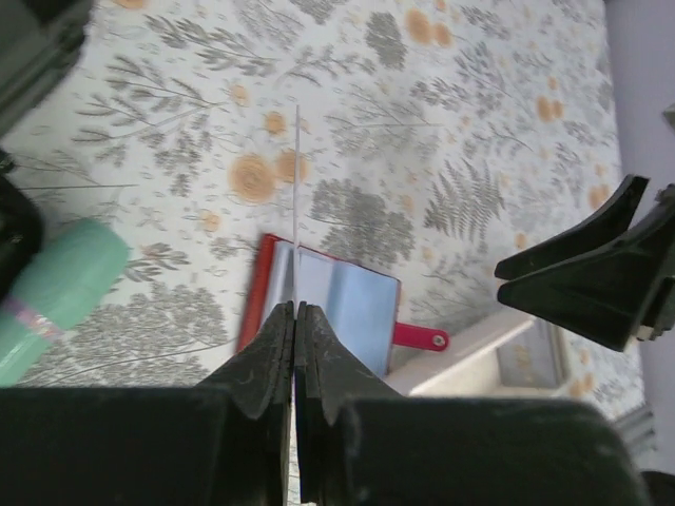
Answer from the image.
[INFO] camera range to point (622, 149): 83.7 centimeters
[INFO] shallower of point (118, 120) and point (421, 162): point (118, 120)
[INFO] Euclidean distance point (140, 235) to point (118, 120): 8.1 centimeters
